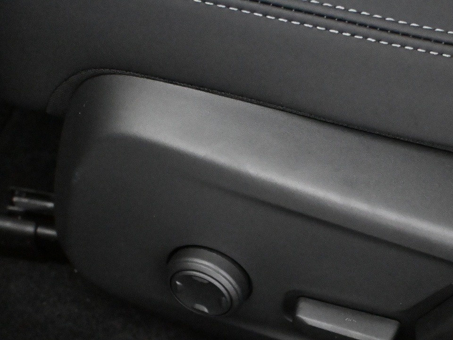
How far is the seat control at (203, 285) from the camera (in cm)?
52.9
